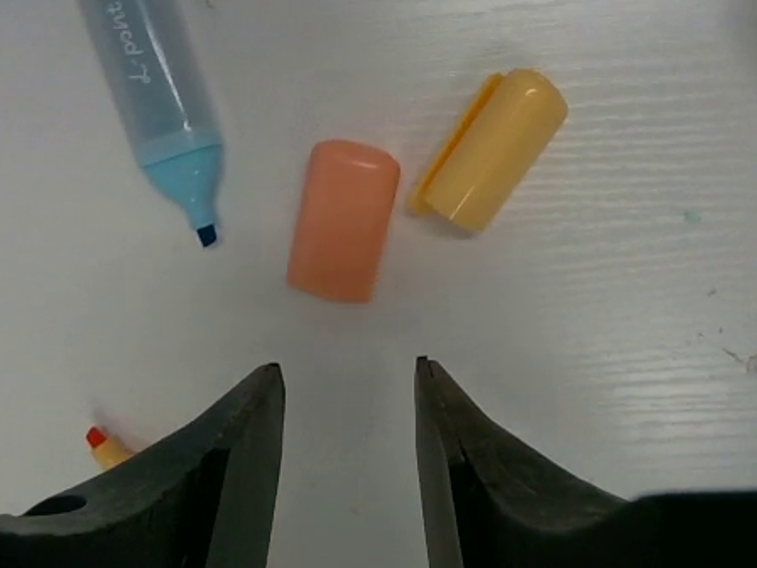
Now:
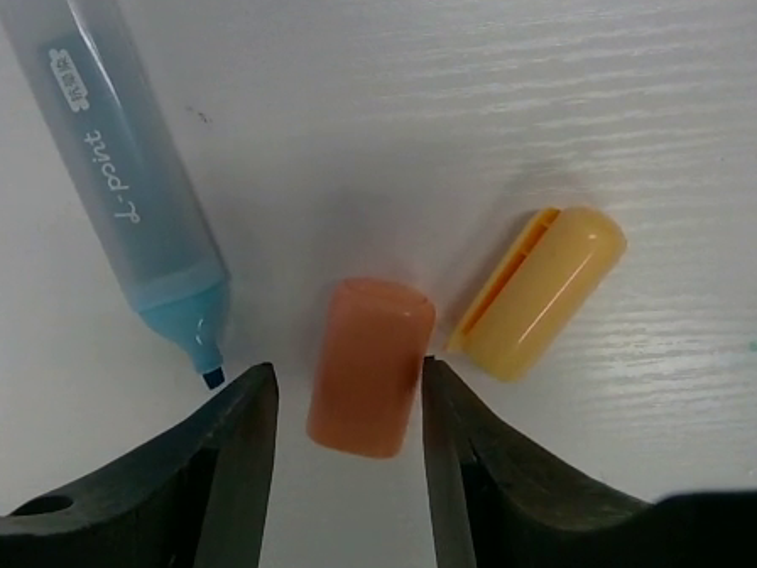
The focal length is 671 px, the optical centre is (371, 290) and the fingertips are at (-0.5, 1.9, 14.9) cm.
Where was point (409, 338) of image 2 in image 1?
[378, 196]
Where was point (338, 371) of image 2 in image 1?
[316, 225]
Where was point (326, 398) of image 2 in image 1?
[305, 249]
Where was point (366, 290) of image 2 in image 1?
[341, 152]
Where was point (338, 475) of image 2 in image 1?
[315, 327]
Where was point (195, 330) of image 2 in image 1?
[191, 187]
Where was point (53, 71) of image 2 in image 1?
out of view
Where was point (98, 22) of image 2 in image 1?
out of view
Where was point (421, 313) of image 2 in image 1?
[388, 173]
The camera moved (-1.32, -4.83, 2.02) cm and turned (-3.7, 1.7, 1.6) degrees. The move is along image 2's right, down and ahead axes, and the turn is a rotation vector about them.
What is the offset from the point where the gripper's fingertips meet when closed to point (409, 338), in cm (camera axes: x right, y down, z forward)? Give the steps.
Match in image 1: (378, 196)
Lens distortion: small
With the camera's turn undone = (378, 196) rotated by (3.7, -1.7, -1.6) degrees = (355, 151)
Shift in y = 151 - 338 = -187 px
Pixels from centre = 151 - 290 = -139 px
Depth = (focal length * move down - pixels from centre * move ahead) / shift = (671 * (-4.83) - (-139) * 2.02) / (-187) = (-3240.93 - (-280.78)) / (-187) = -2960.15 / (-187) = 15.8 cm
Right of the camera = (x - centre x) * depth / focal length = (409 - 371) * 15.8 / 671 = 0.9 cm
Down from the camera = (y - centre y) * depth / focal length = (338 - 290) * 15.8 / 671 = 1.1 cm
From the fingertips = (right, down, depth) - fingertips = (0.9, 1.1, 15.8) - (-0.5, 1.9, 14.9) = (1.4, -0.8, 0.9) cm
If I closed now, would that point be between the fingertips? maybe
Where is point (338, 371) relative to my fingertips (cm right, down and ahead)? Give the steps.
Match in image 1: (316, 225)
Lens distortion: small
With the camera's turn undone = (316, 225) rotated by (3.7, -1.7, -1.6) degrees = (293, 183)
Shift in y = 183 - 371 = -188 px
Pixels from centre = 183 - 290 = -107 px
Depth = (focal length * move down - pixels from centre * move ahead) / shift = (671 * (-4.83) - (-107) * 2.02) / (-188) = (-3240.93 - (-216.14)) / (-188) = -3024.79 / (-188) = 16.1 cm
Right of the camera = (x - centre x) * depth / focal length = (338 - 371) * 16.1 / 671 = -0.8 cm
Down from the camera = (y - centre y) * depth / focal length = (371 - 290) * 16.1 / 671 = 1.9 cm
From the fingertips = (right, down, depth) - fingertips = (-0.8, 1.9, 16.1) - (-0.5, 1.9, 14.9) = (-0.3, 0.0, 1.2) cm
If I closed now, would that point be between the fingertips? maybe
